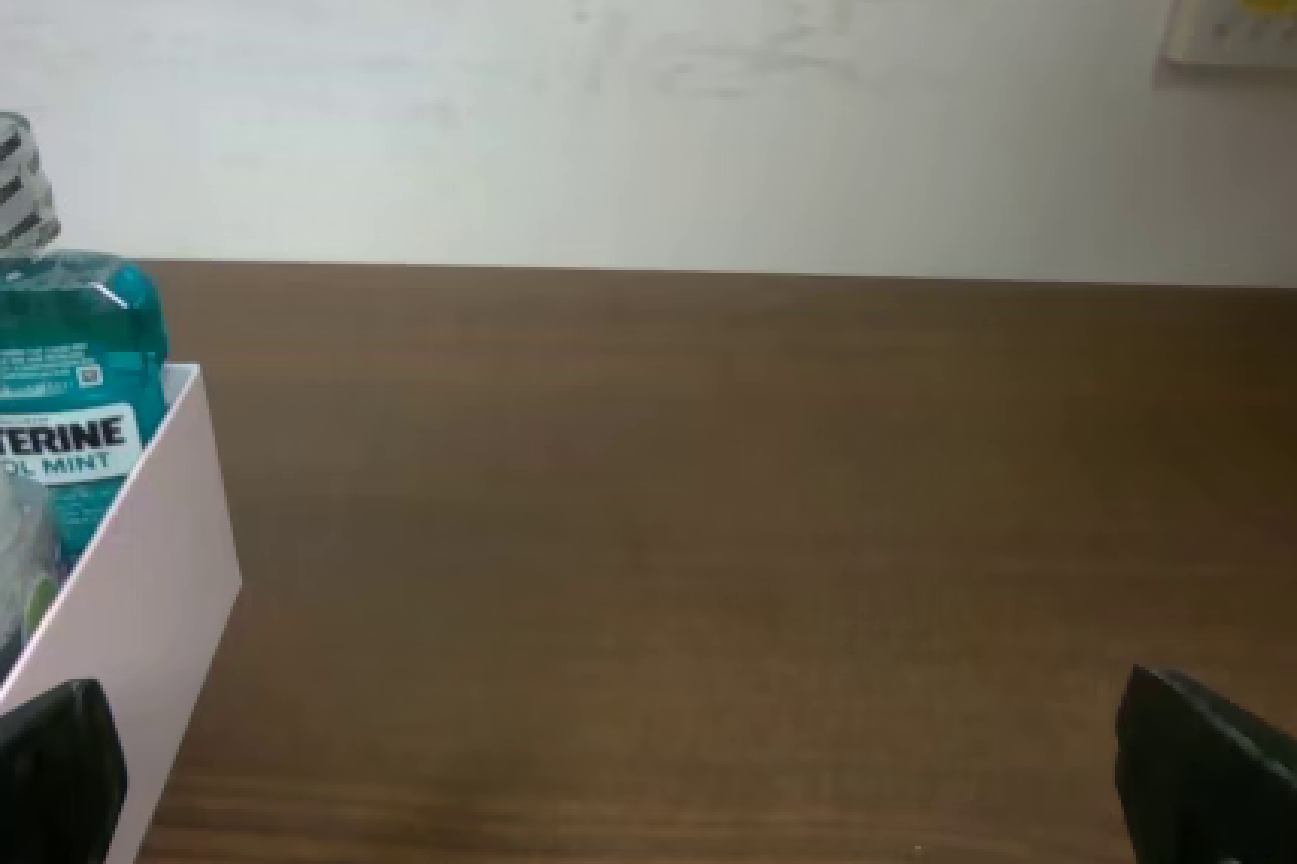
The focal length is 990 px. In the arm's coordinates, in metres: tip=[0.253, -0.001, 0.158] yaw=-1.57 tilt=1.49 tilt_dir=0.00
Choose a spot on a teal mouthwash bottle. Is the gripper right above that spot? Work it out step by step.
Teal mouthwash bottle: at (37, 362)
Where the gripper would land: below the picture
Error right in the picture: about -0.158 m
Error up in the picture: about 0.177 m
Picture right, in the arm's axes = (cos(yaw), sin(yaw)) = (cos(-1.57), sin(-1.57)) = (0.001, -1.000)
Picture up, in the arm's axes = (-sin(yaw), cos(yaw)) = (1.000, 0.001)
Move = error right * picture right + error up * picture up = -0.158 * (0.001, -1.000) + 0.177 * (1.000, 0.001) = (0.177, 0.158) m
Target = tip + move = (0.253, -0.001) + (0.177, 0.158) = (0.430, 0.157) m
Length of the move = sqrt(0.177^2 + 0.158^2) = 0.237 m
Lined up (within 0.02 m)? 0.237 >= 0.02, so no
